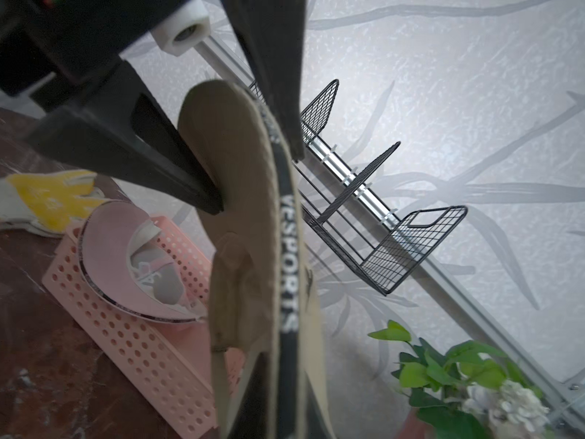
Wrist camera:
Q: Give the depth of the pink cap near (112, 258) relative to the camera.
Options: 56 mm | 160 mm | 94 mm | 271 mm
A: 271 mm
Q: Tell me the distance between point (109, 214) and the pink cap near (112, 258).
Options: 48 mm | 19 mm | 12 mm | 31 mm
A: 48 mm
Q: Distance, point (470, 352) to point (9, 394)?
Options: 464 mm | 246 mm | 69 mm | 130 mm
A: 464 mm
